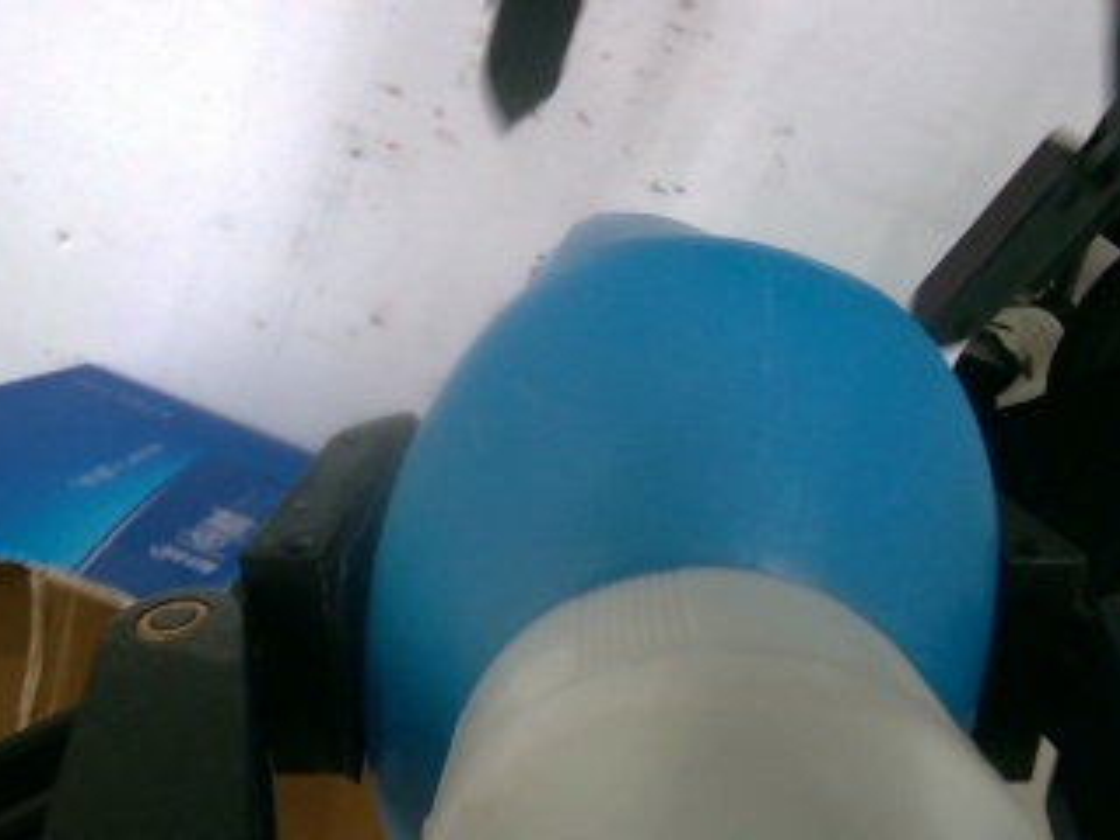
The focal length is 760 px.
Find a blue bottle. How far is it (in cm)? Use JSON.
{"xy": [698, 414], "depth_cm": 6.9}
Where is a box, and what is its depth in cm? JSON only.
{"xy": [22, 502], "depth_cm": 25.0}
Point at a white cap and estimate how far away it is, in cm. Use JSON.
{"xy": [698, 708], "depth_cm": 4.8}
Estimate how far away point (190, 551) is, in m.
0.263
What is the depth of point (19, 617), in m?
0.337
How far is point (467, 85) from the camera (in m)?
0.337
